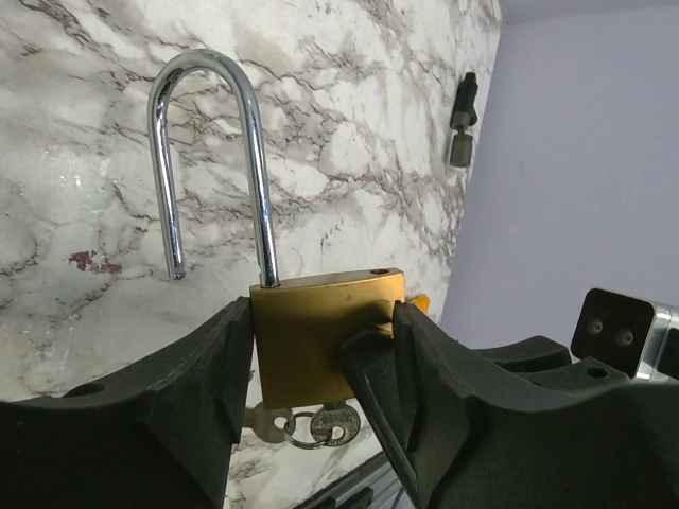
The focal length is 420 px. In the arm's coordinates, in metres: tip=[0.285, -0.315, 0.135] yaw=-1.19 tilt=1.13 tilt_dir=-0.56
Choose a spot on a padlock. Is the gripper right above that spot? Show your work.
Padlock: at (302, 315)
Where the gripper would land: (124, 260)
Gap right in the image ≈ -0.011 m (as if seen from straight overhead; perspective puts the point's pixel right of the landing spot)
Gap up in the image ≈ 0.003 m
Image right, in the arm's axes = (cos(yaw), sin(yaw)) = (cos(-1.19), sin(-1.19)) = (0.372, -0.928)
Image up, in the arm's axes = (-sin(yaw), cos(yaw)) = (0.928, 0.372)
Move = gap right × image right + gap up × image up = -0.011 × (0.372, -0.928) + 0.003 × (0.928, 0.372) = (-0.001, 0.011) m
New position = tip + move = (0.285, -0.315) + (-0.001, 0.011) = (0.284, -0.304) m
Distance to move = √((-0.001)² + 0.011²) = 0.011 m
Lined up (within 0.02 m)? 0.011 < 0.02, so yes
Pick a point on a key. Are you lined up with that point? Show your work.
Key: at (335, 416)
Where the gripper would land: (124, 260)
Gap right in the image ≈ -0.002 m
Gap up in the image ≈ -0.040 m
Image right, in the arm's axes = (cos(yaw), sin(yaw)) = (cos(-1.19), sin(-1.19)) = (0.372, -0.928)
Image up, in the arm's axes = (-sin(yaw), cos(yaw)) = (0.928, 0.372)
Move = gap right × image right + gap up × image up = -0.002 × (0.372, -0.928) + (-0.040) × (0.928, 0.372) = (-0.038, -0.013) m
New position = tip + move = (0.285, -0.315) + (-0.038, -0.013) = (0.247, -0.328) m
Distance to move = √((-0.038)² + (-0.013)²) = 0.040 m
Lined up (within 0.02 m)? 0.040 ≥ 0.02, so no
